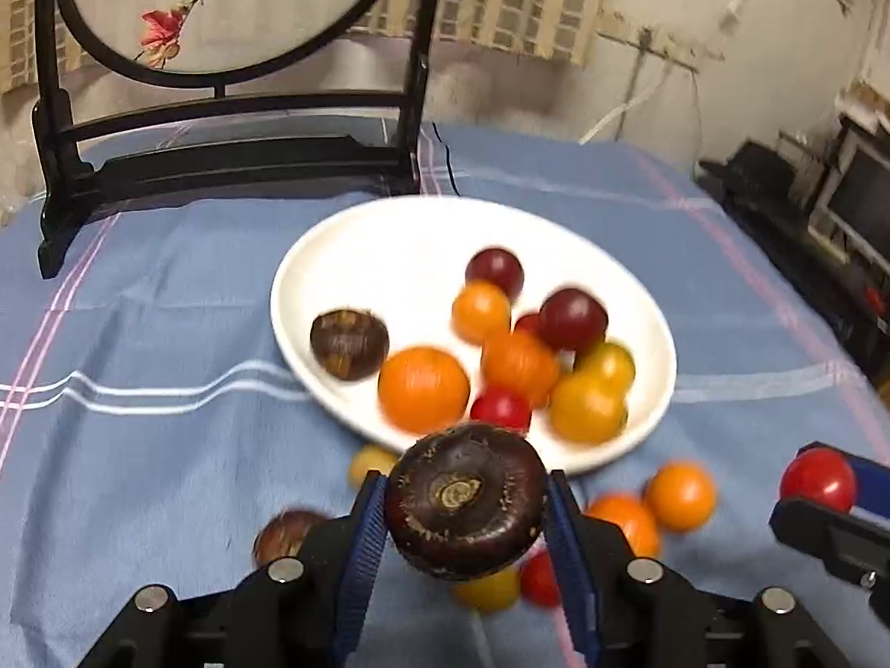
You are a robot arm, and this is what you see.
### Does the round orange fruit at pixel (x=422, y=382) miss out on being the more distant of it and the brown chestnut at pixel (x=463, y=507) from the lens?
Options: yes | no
no

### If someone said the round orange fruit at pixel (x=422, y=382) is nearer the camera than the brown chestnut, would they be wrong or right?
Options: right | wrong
wrong

